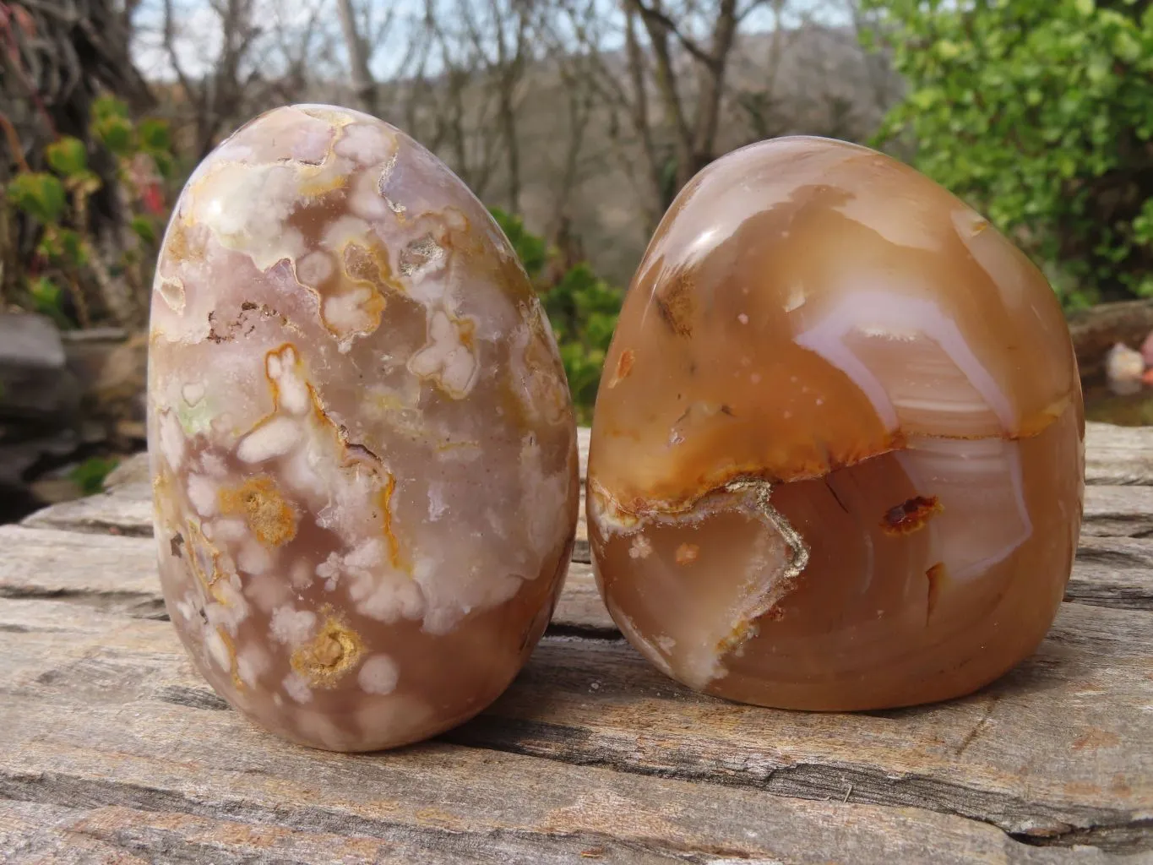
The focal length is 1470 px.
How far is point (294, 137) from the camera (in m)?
0.259
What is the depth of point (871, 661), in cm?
25.9
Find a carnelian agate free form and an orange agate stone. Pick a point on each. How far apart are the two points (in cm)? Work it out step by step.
Carnelian agate free form: pixel (352, 437), depth: about 25.1 cm
Orange agate stone: pixel (833, 437), depth: about 25.0 cm
Offset in the image plane: about 8.2 cm
Depth offset = 25.1 - 25.0 = 0.1 cm
Straight-line distance = sqrt(offset in the image plane^2 + depth offset^2) = sqrt(8.2^2 + 0.1^2) = 8.2 cm
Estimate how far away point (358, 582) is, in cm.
25.2
